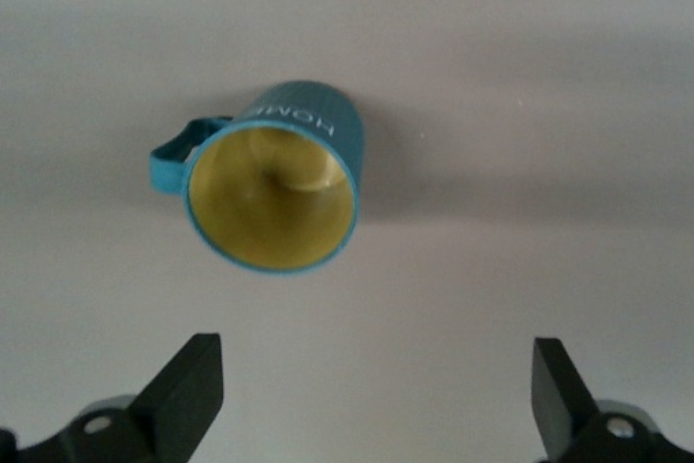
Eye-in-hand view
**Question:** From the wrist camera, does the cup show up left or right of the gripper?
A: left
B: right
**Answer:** A

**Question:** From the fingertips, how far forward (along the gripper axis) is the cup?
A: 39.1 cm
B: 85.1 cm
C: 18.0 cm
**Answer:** C

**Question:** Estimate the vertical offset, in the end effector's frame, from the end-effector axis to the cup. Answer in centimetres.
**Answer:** Up 1.3 cm

